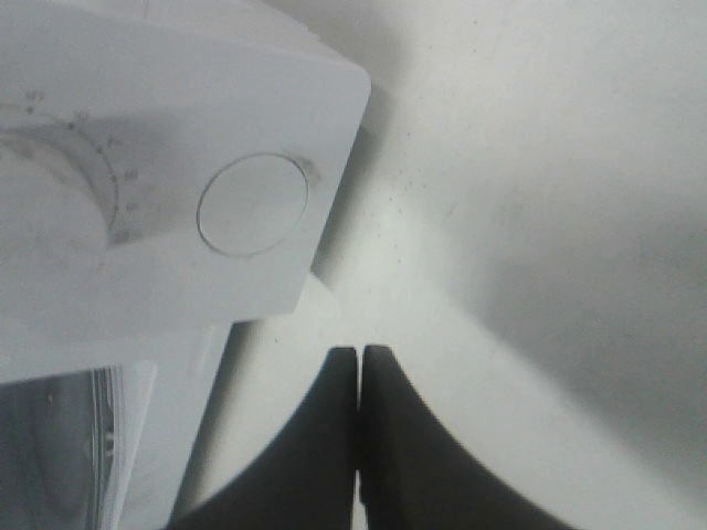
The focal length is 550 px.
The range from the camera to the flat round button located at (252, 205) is 16.2 centimetres.
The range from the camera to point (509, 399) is 15.0 centimetres.
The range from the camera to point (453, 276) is 16.4 centimetres.
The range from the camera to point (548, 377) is 14.1 centimetres.
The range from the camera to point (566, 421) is 13.8 centimetres.
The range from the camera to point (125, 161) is 13.3 centimetres.
